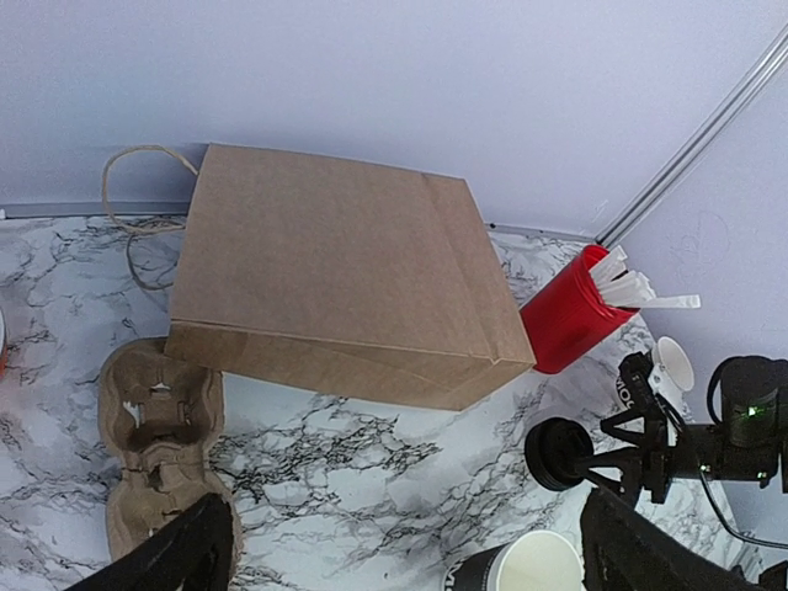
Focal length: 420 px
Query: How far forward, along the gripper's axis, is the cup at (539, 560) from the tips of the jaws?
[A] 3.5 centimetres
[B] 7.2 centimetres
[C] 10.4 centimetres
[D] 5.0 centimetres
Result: C
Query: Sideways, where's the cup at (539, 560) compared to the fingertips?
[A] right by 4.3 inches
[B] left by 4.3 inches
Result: A
